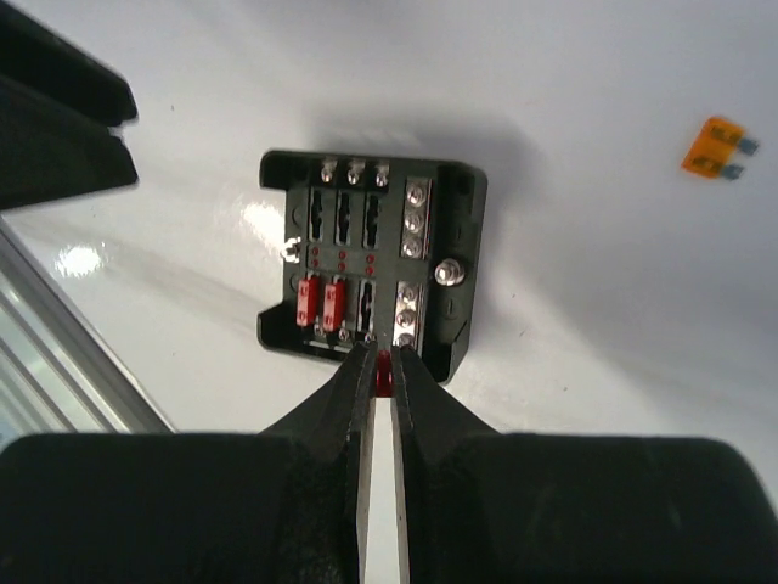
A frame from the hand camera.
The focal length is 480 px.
the tiny orange plastic fuse located at (x=720, y=136) est. width ... 0.012 m
d(the tiny orange plastic fuse located at (x=720, y=136), the small red fuse located at (x=309, y=286)) ... 0.163 m
